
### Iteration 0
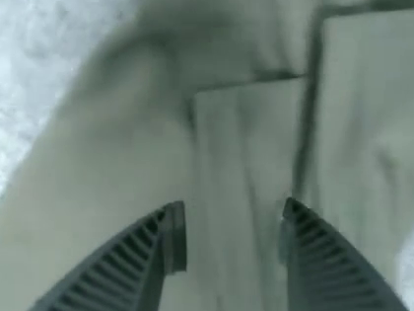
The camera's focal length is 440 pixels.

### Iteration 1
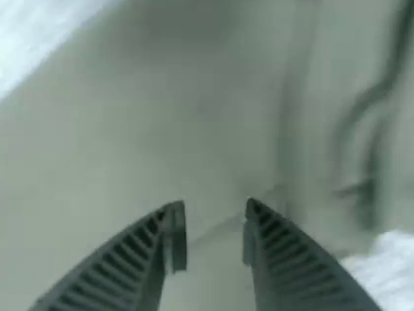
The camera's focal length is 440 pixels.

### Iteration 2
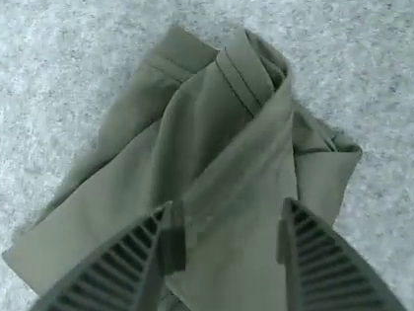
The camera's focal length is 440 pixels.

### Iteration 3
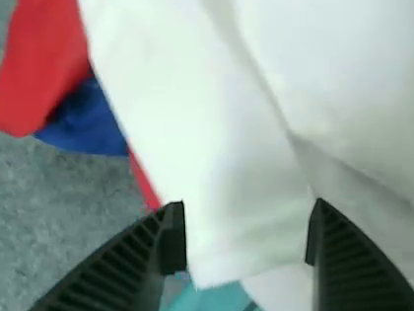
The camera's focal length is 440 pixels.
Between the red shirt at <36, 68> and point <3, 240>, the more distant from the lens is point <3, 240>.
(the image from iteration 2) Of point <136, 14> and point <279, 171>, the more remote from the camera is point <136, 14>.
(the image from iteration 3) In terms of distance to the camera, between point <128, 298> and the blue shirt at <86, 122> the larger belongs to the blue shirt at <86, 122>.
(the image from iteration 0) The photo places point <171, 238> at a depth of 0.12 m.
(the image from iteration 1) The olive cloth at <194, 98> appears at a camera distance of 0.20 m.
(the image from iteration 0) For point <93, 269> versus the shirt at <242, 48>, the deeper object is the shirt at <242, 48>.
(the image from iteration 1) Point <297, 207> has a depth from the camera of 0.21 m.
